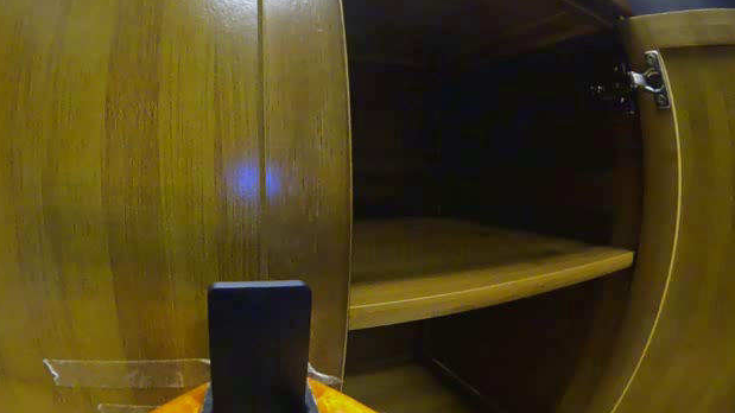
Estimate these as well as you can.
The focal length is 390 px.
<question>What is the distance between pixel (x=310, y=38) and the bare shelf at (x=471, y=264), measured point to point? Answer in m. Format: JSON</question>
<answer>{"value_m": 0.175}</answer>
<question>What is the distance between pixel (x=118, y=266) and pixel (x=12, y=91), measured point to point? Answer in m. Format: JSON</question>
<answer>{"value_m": 0.085}</answer>
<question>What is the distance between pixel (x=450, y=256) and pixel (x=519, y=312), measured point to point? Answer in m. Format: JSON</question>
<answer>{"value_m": 0.192}</answer>
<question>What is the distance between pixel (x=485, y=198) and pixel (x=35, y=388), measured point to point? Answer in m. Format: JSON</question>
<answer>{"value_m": 0.450}</answer>
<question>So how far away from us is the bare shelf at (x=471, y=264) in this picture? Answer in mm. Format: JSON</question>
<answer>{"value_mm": 233}</answer>
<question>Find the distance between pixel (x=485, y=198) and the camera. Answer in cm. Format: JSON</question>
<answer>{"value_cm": 43.8}</answer>
